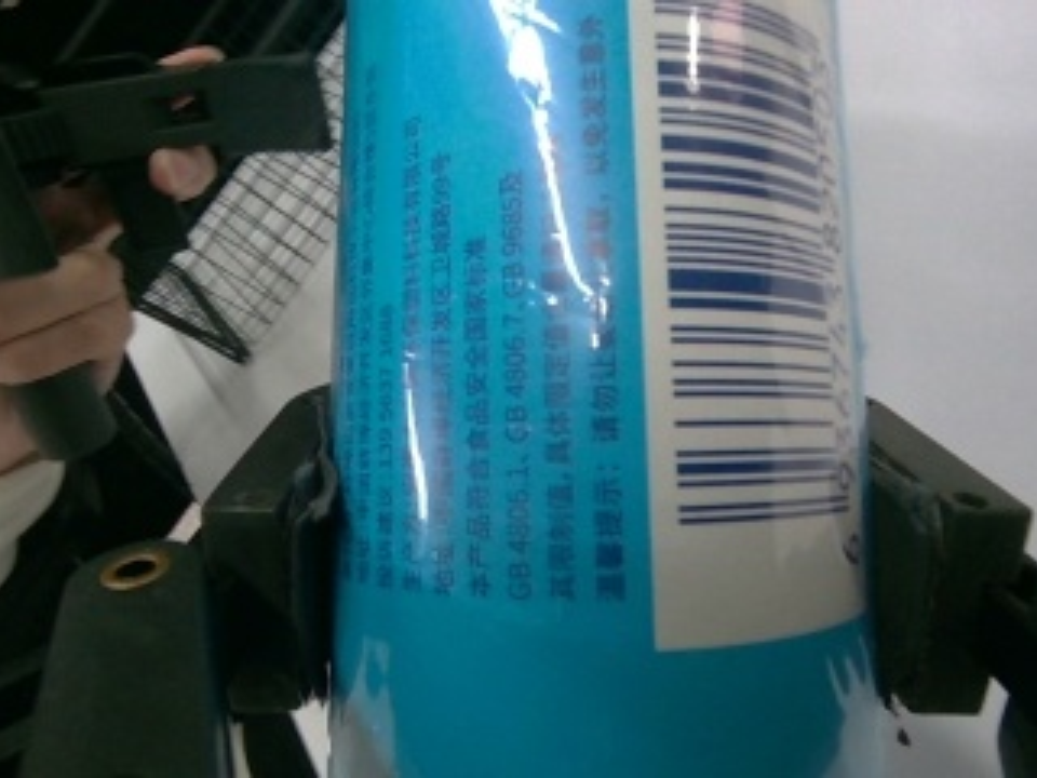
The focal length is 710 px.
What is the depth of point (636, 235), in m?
0.063
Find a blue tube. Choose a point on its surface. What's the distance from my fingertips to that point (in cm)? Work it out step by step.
Where the fingertips would meet: at (573, 429), depth ≈ 11.2 cm
Blue tube: at (601, 607), depth ≈ 6.0 cm
Forward = object depth − fingertip depth = 6.0 − 11.2 = -5.2 cm
Right of the fingertips ≈ -0.2 cm
Down from the fingertips ≈ 1.2 cm
Total distance = √(forward² + right² + down²) = √((-5.2)² + (-0.2)² + 1.2²) = 5.3 cm
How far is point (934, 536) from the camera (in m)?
0.069
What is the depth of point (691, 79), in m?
0.065
